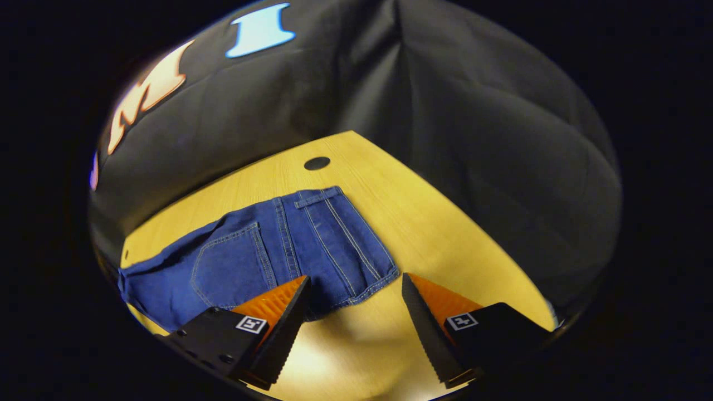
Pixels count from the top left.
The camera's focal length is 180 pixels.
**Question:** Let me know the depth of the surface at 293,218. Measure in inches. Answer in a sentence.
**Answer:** The surface at 293,218 sits 8.5 inches from the camera.

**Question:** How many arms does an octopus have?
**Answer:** Eight arms

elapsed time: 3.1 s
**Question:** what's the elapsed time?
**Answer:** 3.1 s

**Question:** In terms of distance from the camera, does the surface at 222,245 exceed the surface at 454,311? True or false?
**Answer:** True.

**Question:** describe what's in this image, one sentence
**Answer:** A wrist or gripper camera view shows a blue denim garment lying on a light wood table, with black fabric behind it carrying large light-coloured letters.

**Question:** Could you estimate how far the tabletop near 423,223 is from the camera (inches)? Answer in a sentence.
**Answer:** The depth of the tabletop near 423,223 is 8.6 inches.

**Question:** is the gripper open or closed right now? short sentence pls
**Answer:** The gripper is open.

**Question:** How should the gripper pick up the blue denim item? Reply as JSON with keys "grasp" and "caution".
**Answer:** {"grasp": "pinch a thick seam or folded edge between the fingertips", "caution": "lift slowly so the fabric doesn't slip or bunch up"}

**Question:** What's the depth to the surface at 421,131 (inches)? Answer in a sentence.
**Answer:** In camera coordinates, the surface at 421,131 has a depth of 22.8 inches.

